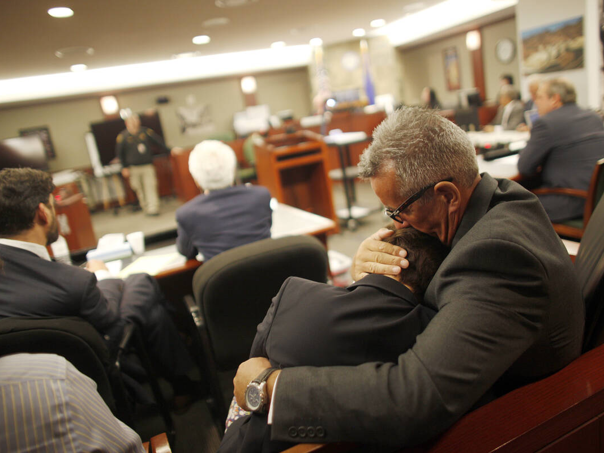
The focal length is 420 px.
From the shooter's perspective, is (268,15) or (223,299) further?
(268,15)

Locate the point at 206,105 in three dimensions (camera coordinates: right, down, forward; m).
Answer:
(-2.34, -2.96, 10.34)

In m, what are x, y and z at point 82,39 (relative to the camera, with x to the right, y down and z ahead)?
(-2.68, -2.29, 5.21)

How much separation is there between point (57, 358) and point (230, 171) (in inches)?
64.5

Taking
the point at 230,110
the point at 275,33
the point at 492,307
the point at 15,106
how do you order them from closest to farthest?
the point at 492,307 → the point at 275,33 → the point at 15,106 → the point at 230,110

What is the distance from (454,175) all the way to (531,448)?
55cm

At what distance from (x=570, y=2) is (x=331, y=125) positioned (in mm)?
4223

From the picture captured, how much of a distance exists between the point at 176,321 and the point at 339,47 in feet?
29.0

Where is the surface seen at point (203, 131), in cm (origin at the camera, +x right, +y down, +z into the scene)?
(-244, -237, 1049)

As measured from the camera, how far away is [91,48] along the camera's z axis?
5910 mm

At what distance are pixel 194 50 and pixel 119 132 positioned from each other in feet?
9.62

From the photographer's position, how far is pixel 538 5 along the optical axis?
5541mm

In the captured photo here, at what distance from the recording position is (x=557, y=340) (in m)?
0.83

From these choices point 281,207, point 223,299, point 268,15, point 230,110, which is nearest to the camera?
point 223,299

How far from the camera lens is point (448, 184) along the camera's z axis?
0.92 metres

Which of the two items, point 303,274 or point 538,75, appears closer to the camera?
point 303,274

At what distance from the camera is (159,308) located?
6.99 feet

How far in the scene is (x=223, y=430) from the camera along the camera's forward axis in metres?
1.92

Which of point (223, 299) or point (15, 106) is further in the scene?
point (15, 106)

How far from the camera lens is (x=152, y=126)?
9810 mm

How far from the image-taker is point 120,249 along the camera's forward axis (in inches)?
96.9

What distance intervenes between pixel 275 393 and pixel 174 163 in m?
8.00

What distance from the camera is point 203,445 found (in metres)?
1.90
